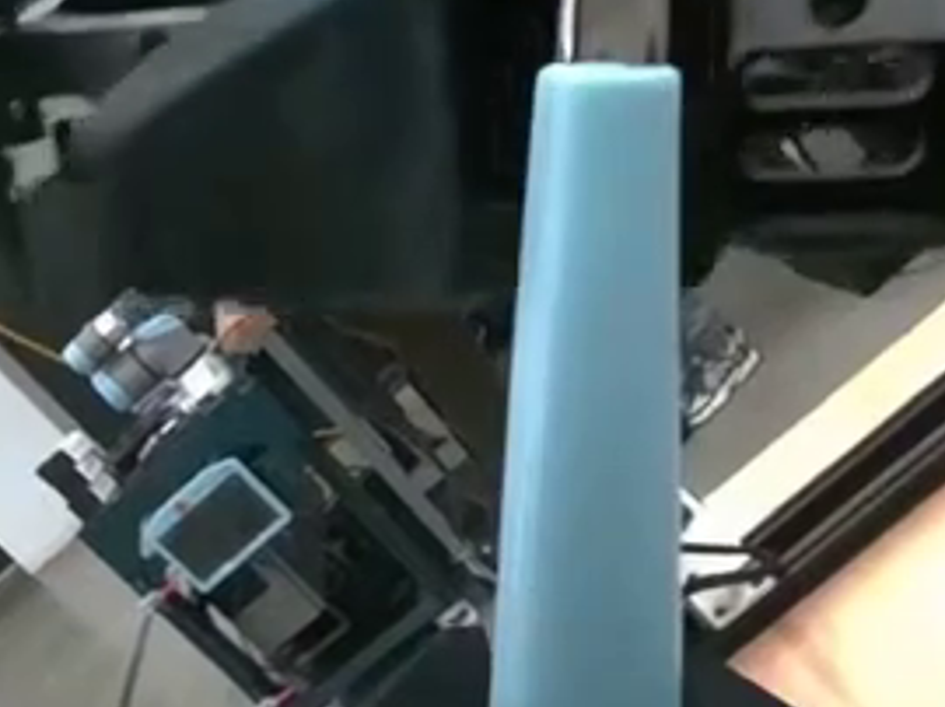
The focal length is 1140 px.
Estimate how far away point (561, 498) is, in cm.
7.8
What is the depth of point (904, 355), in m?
0.841
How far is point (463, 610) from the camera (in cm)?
296.8
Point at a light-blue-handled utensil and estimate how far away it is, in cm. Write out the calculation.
Pixel: (582, 439)
Opposite edges: (506, 466), (677, 473)
Size in the image = √((677 − 506)² + (473 − 466)²) = 171 px
True size ≈ 1.2 cm
Distance from the camera = focal length × true size / size in the image = 1140 × 1.2 / 171 = 8.0 cm
